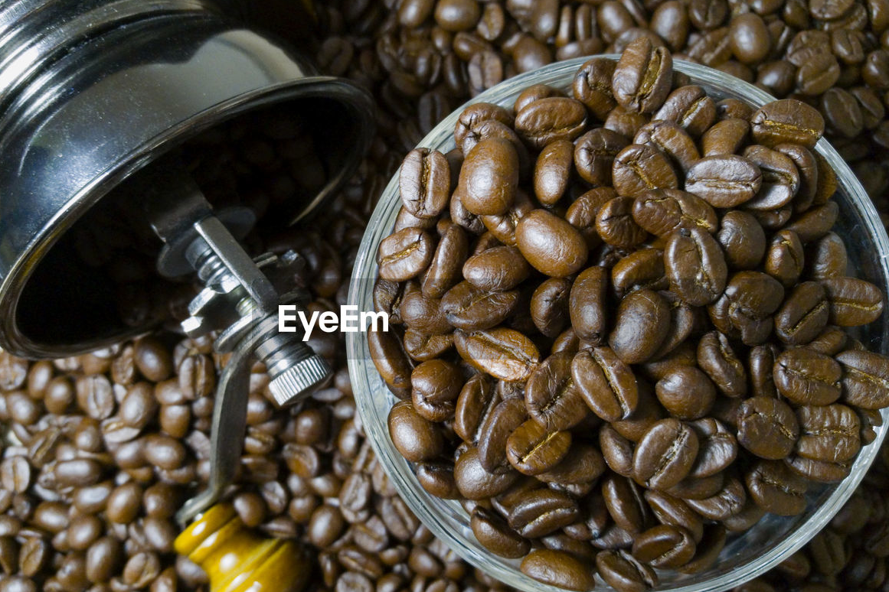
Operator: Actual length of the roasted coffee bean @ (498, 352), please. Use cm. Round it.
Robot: 1
